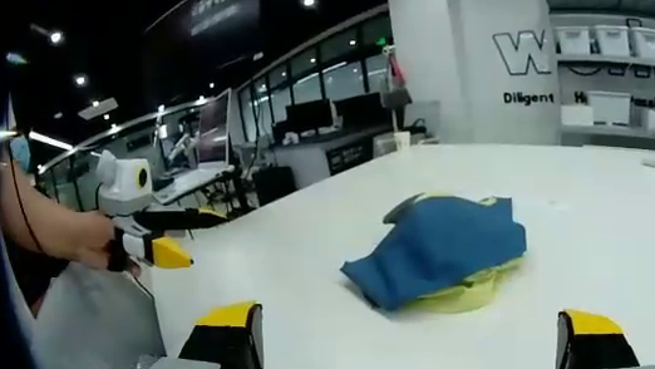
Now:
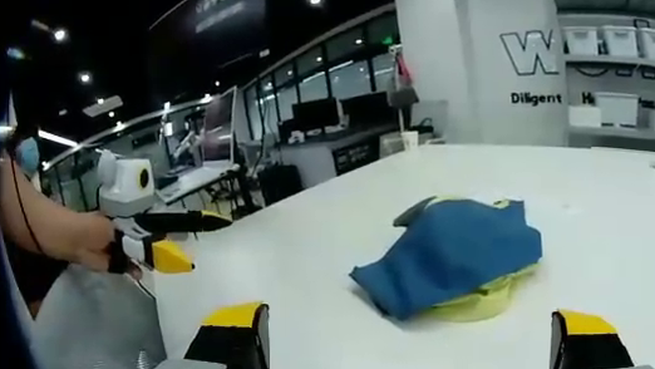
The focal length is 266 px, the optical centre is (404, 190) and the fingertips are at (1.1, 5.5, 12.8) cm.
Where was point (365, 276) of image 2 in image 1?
[355, 271]
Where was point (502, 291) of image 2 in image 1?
[487, 284]
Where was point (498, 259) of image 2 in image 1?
[483, 253]
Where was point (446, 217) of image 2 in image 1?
[432, 214]
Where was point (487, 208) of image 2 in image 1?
[473, 205]
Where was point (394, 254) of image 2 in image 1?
[383, 249]
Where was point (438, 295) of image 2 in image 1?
[424, 287]
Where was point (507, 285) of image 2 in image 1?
[492, 278]
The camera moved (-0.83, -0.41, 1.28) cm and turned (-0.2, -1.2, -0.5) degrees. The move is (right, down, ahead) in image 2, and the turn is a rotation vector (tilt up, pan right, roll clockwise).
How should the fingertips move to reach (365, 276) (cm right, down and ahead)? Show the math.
Same point in image 1: (355, 271)
Lens distortion: small
Corrected for the turn = (355, 271) rotated by (0.2, 1.2, 0.5) degrees = (360, 269)
Parallax in y = 269 - 276 = -7 px, too small to triangulate
Depth ~ 30.3 cm
Right of the camera ~ -4.6 cm
Down from the camera ~ 10.2 cm
From the fingertips = (right, down, depth) - fingertips = (-4.6, 10.2, 30.3) - (1.1, 5.5, 12.8) = (-5.7, 4.7, 17.5) cm
Between the fingers? no
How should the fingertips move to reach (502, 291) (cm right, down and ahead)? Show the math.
Same point in image 1: (487, 284)
Lens distortion: too large to triangulate
Depth ~ 25.5 cm
Right of the camera ~ 10.4 cm
Down from the camera ~ 10.7 cm
From the fingertips = (right, down, depth) - fingertips = (10.4, 10.7, 25.5) - (1.1, 5.5, 12.8) = (9.3, 5.2, 12.7) cm
Between the fingers? no
